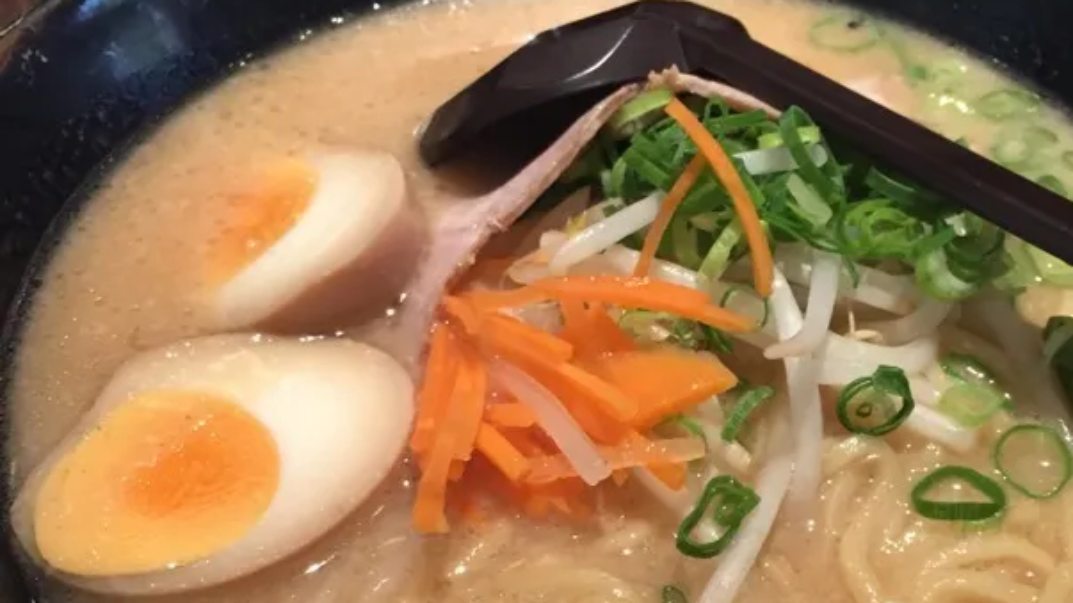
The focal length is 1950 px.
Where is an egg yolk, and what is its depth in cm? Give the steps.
Location: (155, 486)
Opposite edges: (34, 538), (273, 438)
Span in the image = √((273 − 34)² + (538 − 438)²) = 259 px
Actual span ≈ 3.2 cm
Distance = focal length × actual span / span in the image = 1950 × 3.2 / 259 = 24.1 cm
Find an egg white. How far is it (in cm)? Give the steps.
Location: (305, 426)
Opposite edges: (20, 539), (411, 383)
Span in the image = √((411 − 20)² + (539 − 383)²) = 421 px
Actual span ≈ 5.5 cm
Distance = focal length × actual span / span in the image = 1950 × 5.5 / 421 = 25.5 cm
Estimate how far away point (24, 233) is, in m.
0.280
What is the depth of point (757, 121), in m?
0.269
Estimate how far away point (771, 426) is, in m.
0.257
